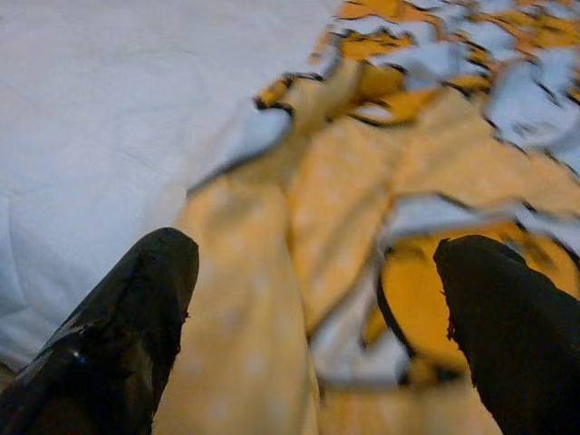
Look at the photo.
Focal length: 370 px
- What depth does the camera see the spot at pixel 387,340 at?
(a) 327 millimeters
(b) 218 millimeters
- b
- Estimate depth: the spot at pixel 330,391.
(a) 443 millimeters
(b) 212 millimeters
- b
- Pick the nearer of the spot at pixel 77,268 and the spot at pixel 194,42.
(a) the spot at pixel 194,42
(b) the spot at pixel 77,268
- b
- What margin of depth does the spot at pixel 370,287 have over the spot at pixel 180,270?
(a) 149 millimeters
(b) 265 millimeters
(c) 469 millimeters
(d) 832 millimeters
- a
